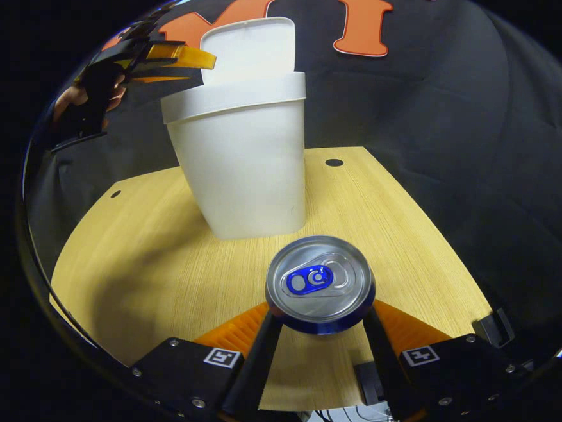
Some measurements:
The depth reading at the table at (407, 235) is 29 centimeters.
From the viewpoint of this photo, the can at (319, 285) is 10 centimeters away.
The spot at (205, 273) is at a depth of 29 centimeters.
